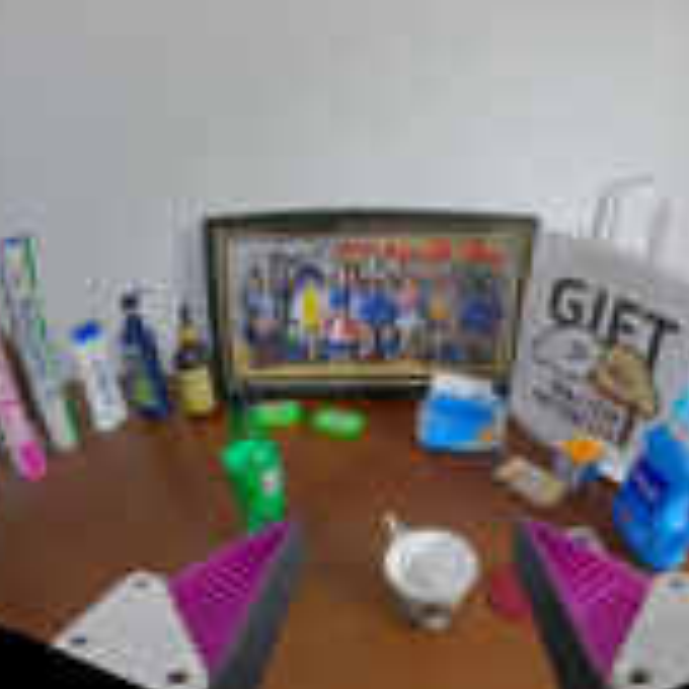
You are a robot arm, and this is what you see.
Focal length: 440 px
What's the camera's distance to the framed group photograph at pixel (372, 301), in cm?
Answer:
about 81.2 cm
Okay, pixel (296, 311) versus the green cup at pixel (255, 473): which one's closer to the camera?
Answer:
the green cup at pixel (255, 473)
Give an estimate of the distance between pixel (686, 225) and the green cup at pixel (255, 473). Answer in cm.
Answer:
about 99.1 cm
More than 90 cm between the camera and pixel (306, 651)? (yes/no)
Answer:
no
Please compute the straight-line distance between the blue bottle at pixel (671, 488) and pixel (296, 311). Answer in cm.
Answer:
about 67.7 cm
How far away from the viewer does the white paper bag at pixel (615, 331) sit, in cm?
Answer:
about 54.8 cm
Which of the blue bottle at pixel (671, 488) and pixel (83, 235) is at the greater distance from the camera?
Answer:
pixel (83, 235)
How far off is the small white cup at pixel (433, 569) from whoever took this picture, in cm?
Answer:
about 43.8 cm
